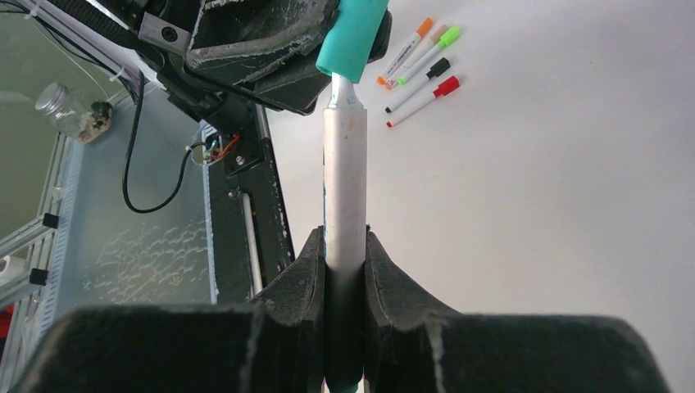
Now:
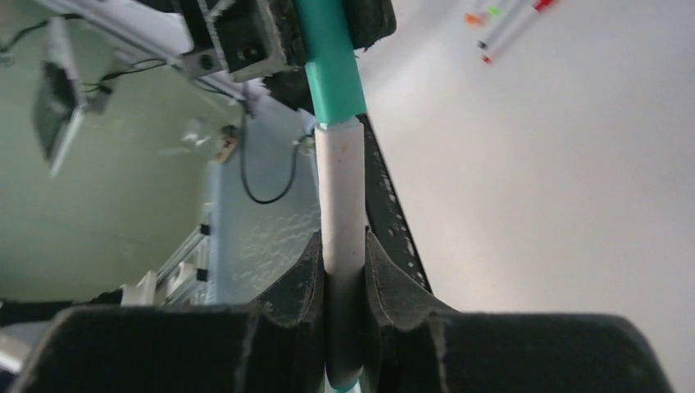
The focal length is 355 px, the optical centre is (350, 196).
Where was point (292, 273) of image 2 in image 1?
on the gripper
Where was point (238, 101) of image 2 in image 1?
[119, 78]
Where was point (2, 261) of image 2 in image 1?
out of view
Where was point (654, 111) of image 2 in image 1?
[502, 211]
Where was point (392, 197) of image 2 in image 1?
[284, 233]
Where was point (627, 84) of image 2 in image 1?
[488, 183]
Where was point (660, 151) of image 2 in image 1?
[501, 244]
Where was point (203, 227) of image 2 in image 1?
[49, 217]
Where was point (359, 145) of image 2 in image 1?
moved
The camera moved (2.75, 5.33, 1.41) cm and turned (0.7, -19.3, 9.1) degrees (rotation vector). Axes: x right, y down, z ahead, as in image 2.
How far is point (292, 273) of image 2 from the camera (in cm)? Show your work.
Same point in image 1: it moves with the camera, so can't triangulate
Depth ~ 9.6 cm
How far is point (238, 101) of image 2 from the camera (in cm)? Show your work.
Same point in image 1: (119, 78)
Lens distortion: small
Corrected for the turn = (119, 78) rotated by (-0.7, 19.3, -9.1) degrees = (251, 123)
Shift in y = 123 - 101 = 22 px
Pixels from centre = 123 - 196 = -73 px
Depth = (focal length * move down - pixels from centre * move ahead) / shift = (355 * 5.33 - (-73) * 1.41) / 22 = (1892.15 - (-102.93)) / 22 = 1995.08 / 22 = 90.7 cm
